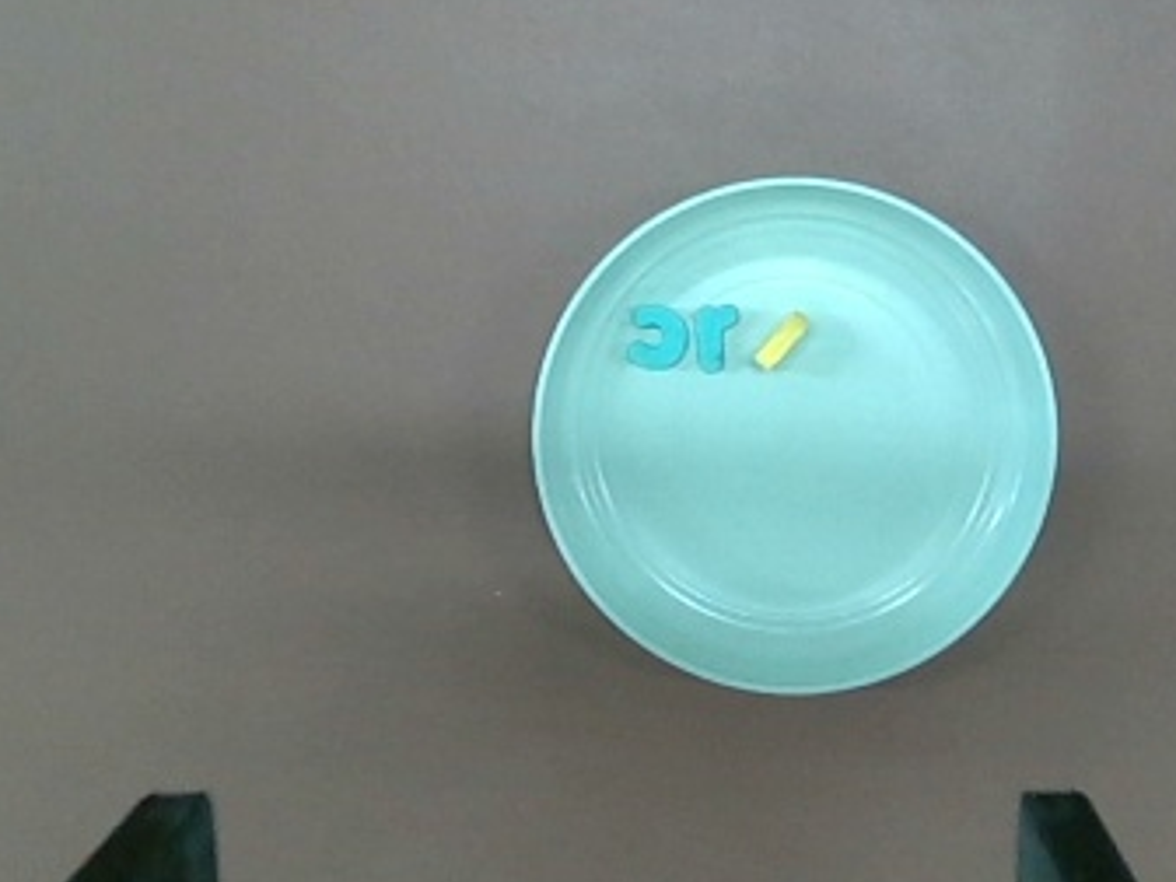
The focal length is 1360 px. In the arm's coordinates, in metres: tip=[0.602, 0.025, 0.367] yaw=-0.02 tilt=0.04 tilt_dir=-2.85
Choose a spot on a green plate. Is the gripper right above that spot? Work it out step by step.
Green plate: pixel (803, 523)
Where the gripper would land: (722, 372)
Gap right in the picture ≈ 0.031 m
Gap up in the picture ≈ -0.059 m
Picture right, in the arm's axes = (cos(yaw), sin(yaw)) = (cos(-0.02), sin(-0.02)) = (1.000, -0.020)
Picture up, in the arm's axes = (-sin(yaw), cos(yaw)) = (0.020, 1.000)
Move = gap right · picture right + gap up · picture up = 0.031 · (1.000, -0.020) + (-0.059) · (0.020, 1.000) = (0.030, -0.060) m
New position = tip + move = (0.602, 0.025) + (0.030, -0.060) = (0.632, -0.035) m
Distance to move = √(0.030² + (-0.060)²) = 0.067 m
Lined up (within 0.02 m)? 0.067 ≥ 0.02, so no
